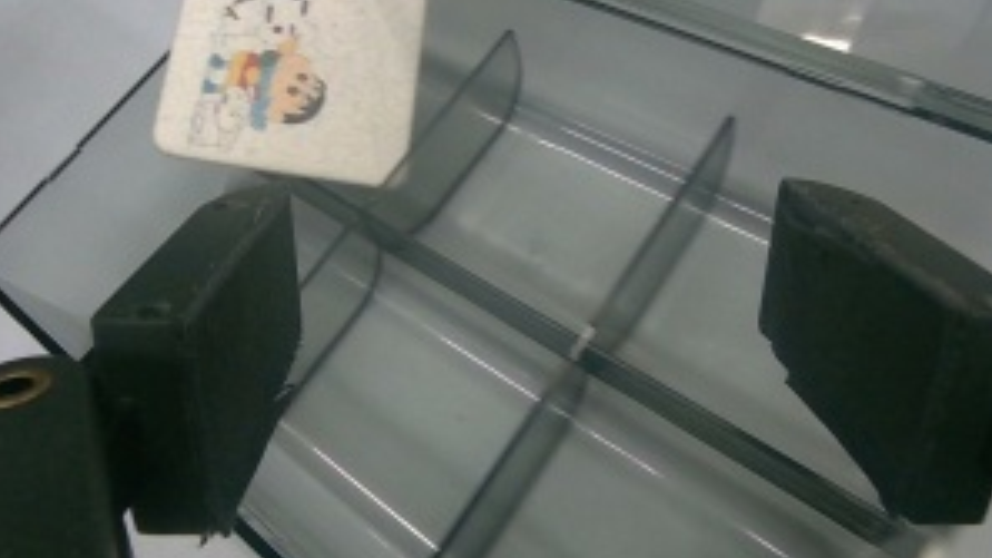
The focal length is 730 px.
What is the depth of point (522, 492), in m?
0.15
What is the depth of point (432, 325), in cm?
17.2
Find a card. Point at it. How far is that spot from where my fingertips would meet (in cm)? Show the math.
Where the fingertips would meet: at (537, 279), depth: about 11.2 cm
Card: at (295, 48), depth: about 17.2 cm
Forward = object depth - fingertip depth = 17.2 - 11.2 = 6.0 cm
Right of the fingertips: about -5.2 cm
Down from the fingertips: about -5.1 cm
Total distance = sqrt(forward^2 + right^2 + down^2) = sqrt(6.0^2 + (-5.2)^2 + (-5.1)^2) = 9.4 cm
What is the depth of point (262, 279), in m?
0.09
